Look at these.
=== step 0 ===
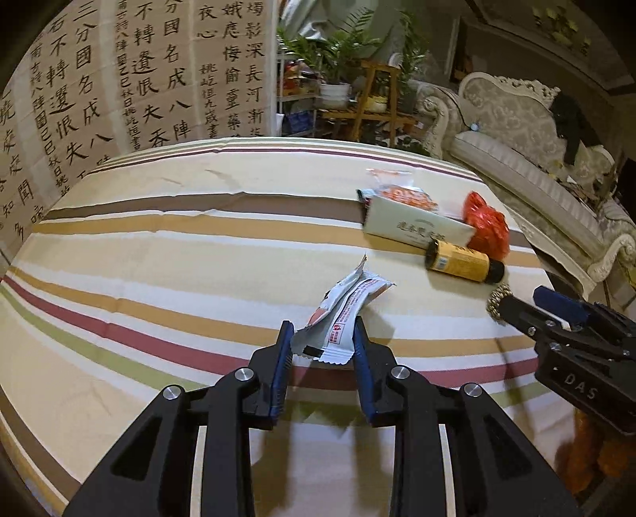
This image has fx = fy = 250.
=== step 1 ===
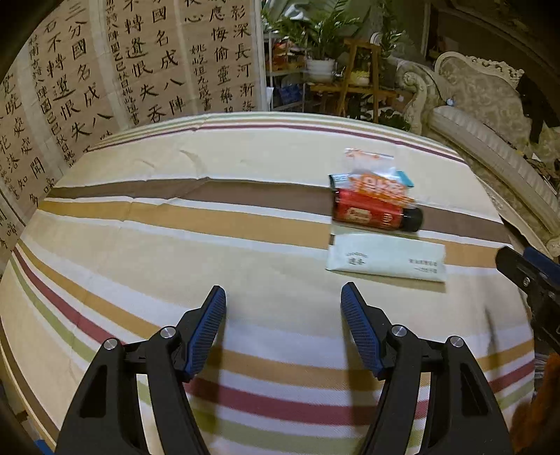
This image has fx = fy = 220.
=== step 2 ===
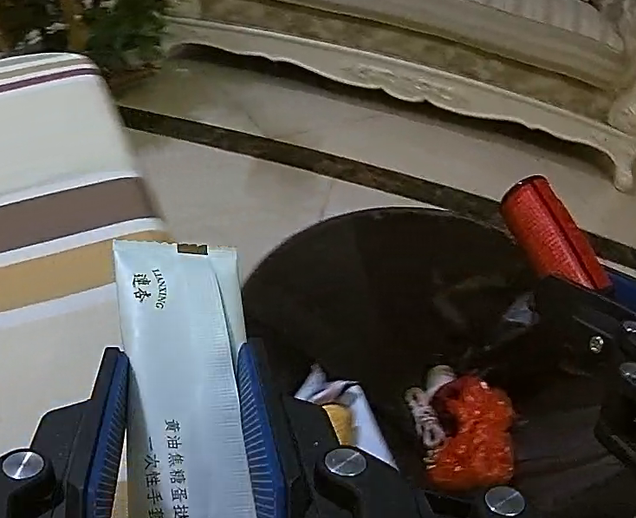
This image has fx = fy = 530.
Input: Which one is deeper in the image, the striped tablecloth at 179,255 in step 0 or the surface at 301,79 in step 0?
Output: the surface at 301,79 in step 0
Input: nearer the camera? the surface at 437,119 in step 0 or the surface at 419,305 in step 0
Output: the surface at 419,305 in step 0
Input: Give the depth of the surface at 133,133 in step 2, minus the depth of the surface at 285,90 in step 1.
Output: 0.198 m
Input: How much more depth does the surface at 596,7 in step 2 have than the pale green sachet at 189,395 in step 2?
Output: 1.232 m
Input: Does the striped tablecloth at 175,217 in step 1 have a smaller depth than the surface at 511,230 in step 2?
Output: yes
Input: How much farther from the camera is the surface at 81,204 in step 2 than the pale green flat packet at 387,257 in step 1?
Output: 0.086 m
